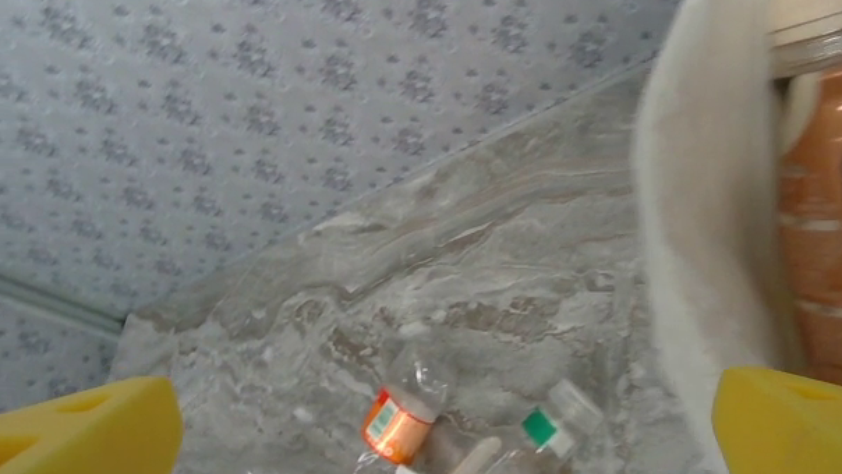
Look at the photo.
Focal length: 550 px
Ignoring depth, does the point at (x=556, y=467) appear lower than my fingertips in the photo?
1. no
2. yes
2
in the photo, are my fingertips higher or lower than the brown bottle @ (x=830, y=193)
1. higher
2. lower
2
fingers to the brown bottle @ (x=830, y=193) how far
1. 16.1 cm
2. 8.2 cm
1
